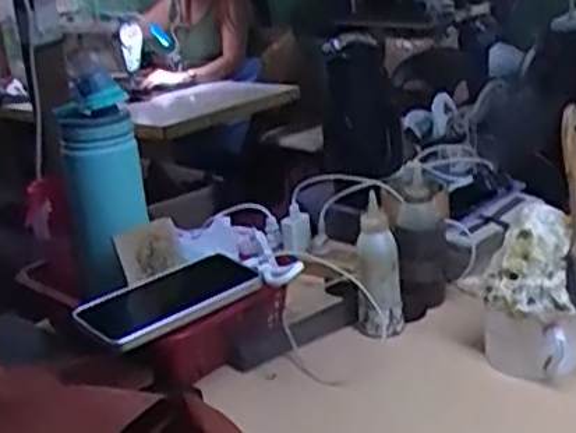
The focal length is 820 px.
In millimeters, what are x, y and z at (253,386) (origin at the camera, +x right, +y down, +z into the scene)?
(-31, 152, 731)

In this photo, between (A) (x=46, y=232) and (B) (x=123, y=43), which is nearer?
(A) (x=46, y=232)

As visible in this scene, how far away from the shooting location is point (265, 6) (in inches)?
112.82

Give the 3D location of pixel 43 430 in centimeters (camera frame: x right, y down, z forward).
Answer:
(-17.3, 15.2, 58.2)

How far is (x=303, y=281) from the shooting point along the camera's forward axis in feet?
2.826

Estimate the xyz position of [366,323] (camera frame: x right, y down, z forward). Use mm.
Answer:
(75, 102, 781)

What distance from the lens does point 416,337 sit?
0.778 metres

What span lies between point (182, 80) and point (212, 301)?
5.099 ft

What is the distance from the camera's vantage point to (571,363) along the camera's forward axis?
2.269 feet

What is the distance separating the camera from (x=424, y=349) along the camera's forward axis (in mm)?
758

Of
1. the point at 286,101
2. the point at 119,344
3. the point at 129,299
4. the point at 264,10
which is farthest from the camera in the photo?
the point at 264,10

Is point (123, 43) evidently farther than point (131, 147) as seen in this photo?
Yes

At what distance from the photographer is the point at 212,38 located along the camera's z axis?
231.8 centimetres

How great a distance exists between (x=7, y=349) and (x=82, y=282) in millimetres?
102

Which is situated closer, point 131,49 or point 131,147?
point 131,147

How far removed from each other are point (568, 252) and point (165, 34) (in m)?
1.718

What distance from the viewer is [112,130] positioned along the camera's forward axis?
0.730 metres

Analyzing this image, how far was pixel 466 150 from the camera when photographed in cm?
123.8

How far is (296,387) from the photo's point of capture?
2.412ft

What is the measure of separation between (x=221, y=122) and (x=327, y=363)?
1.424 meters

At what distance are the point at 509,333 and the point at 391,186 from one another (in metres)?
0.300

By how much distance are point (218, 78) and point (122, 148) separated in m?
1.522

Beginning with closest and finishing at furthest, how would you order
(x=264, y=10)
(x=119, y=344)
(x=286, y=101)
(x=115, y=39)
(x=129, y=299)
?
1. (x=119, y=344)
2. (x=129, y=299)
3. (x=115, y=39)
4. (x=286, y=101)
5. (x=264, y=10)
